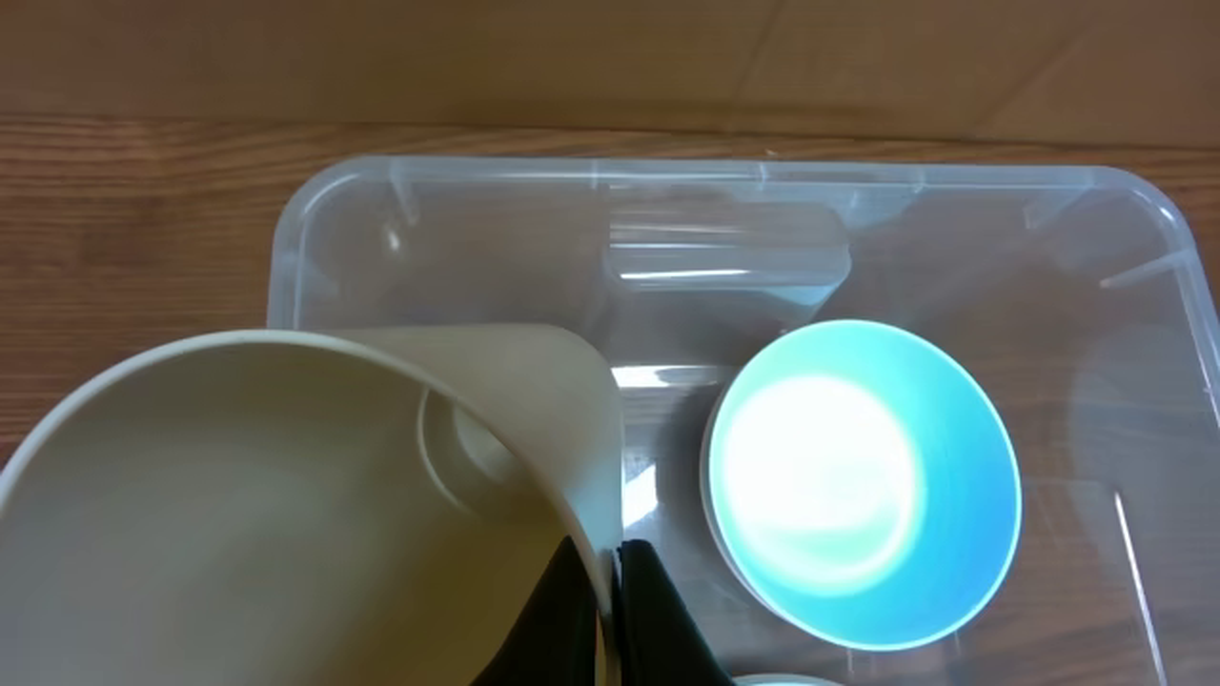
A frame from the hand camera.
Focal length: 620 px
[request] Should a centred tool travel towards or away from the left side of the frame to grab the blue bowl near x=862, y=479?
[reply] Away from
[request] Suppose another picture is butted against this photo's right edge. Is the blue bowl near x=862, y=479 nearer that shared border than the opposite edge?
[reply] Yes
